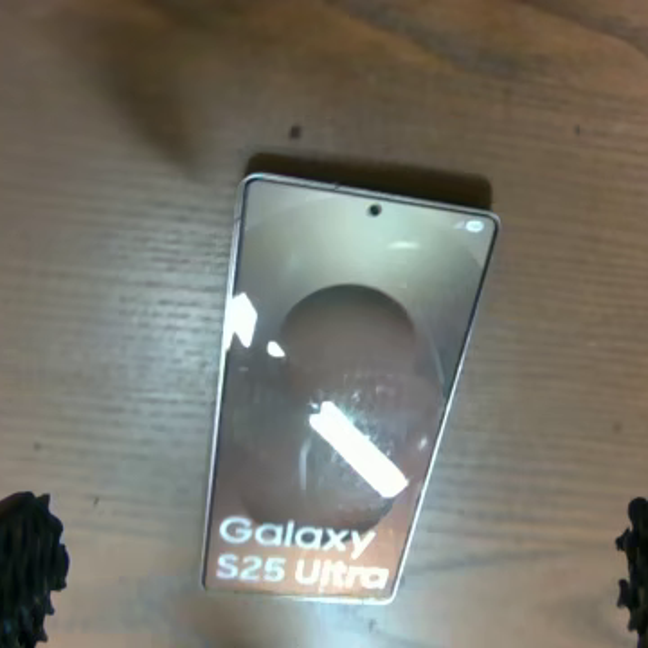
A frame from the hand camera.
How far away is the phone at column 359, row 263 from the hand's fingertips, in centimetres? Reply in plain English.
9.6 cm.
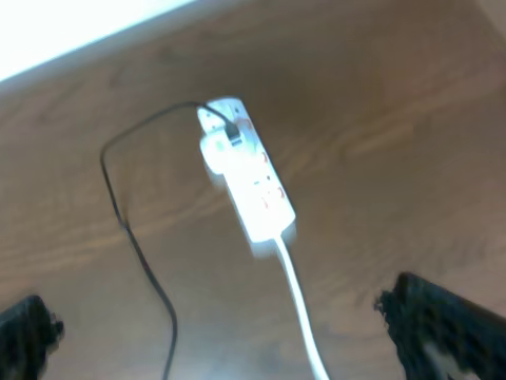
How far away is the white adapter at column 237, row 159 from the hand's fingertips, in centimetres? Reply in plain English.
36.6 cm.
